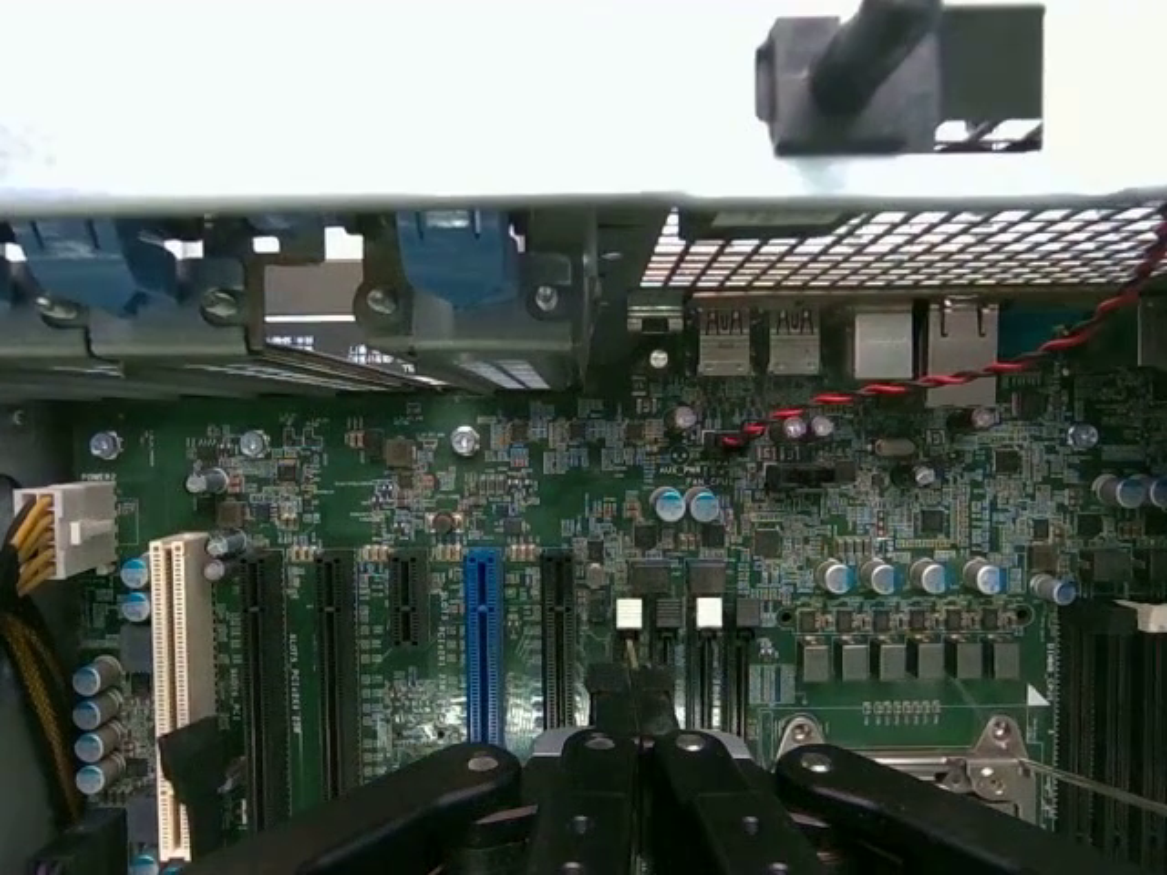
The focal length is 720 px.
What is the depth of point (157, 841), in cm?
19.7
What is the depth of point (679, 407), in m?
0.188
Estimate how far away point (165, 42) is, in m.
0.047
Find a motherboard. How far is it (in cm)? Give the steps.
Pixel: (411, 569)
Endpoints: (85, 629), (1131, 590)
Size in the image = sqrt((1131 - 85)**2 + (629 - 590)**2) = 1047 px
Real size ~ 29.4 cm
Distance = focal length * real size / size in the image = 720 * 29.4 / 1047 = 20.2 cm
